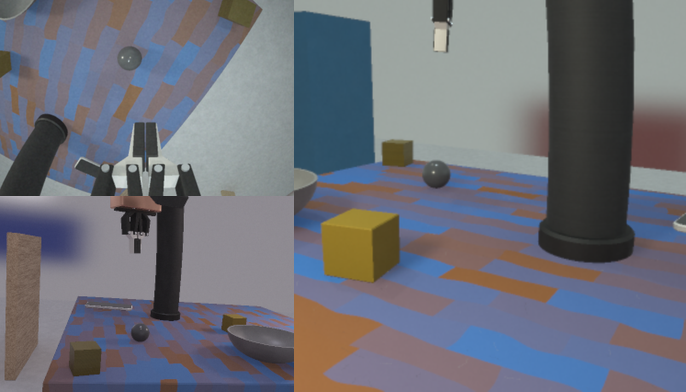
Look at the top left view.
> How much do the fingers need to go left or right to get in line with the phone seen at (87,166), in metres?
0.166 metres to the left or so.
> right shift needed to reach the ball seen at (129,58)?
No
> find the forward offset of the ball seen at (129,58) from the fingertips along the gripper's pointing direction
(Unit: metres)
0.148 metres ahead.
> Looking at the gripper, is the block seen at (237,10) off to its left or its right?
Right, judging by the image.
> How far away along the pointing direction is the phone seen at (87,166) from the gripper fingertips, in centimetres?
Roughly 16.4 centimetres ahead of the tips.
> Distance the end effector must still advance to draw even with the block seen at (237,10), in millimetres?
The block seen at (237,10) is 147 millimetres ahead.
